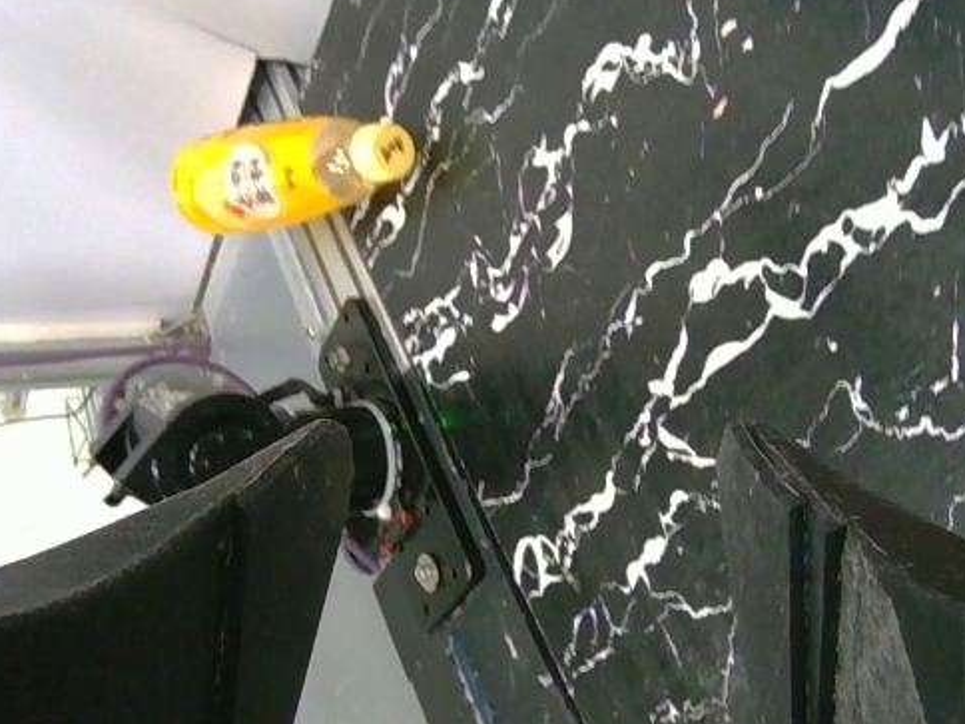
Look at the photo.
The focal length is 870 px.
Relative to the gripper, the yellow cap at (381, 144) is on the left.
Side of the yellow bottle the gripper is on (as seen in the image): right
